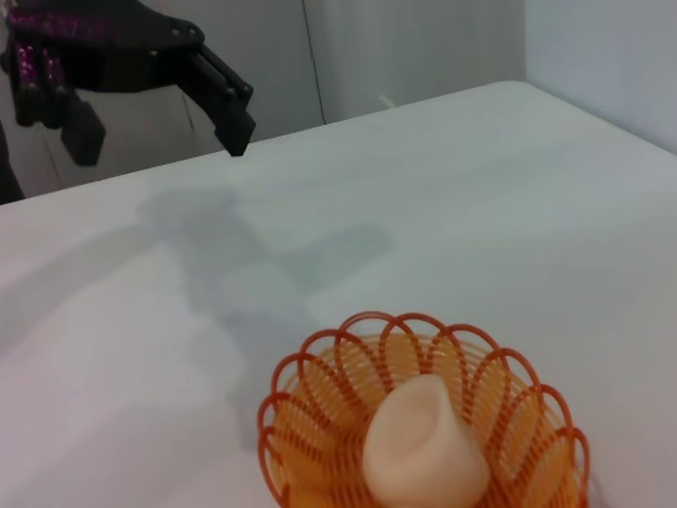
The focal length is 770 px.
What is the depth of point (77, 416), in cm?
45.9
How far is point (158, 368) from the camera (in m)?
0.493
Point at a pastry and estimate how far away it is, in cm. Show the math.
Position in the image: (425, 455)
Endpoints: (367, 487), (467, 428)
Span in pixels = sqrt((467 - 367)^2 + (487 - 428)^2) = 116 px
Real span ≈ 5.2 cm
Distance from the camera = focal length * real span / span in pixels = 770 * 5.2 / 116 = 34.5 cm
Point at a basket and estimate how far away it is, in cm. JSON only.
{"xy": [314, 409], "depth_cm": 39.6}
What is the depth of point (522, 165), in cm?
70.6
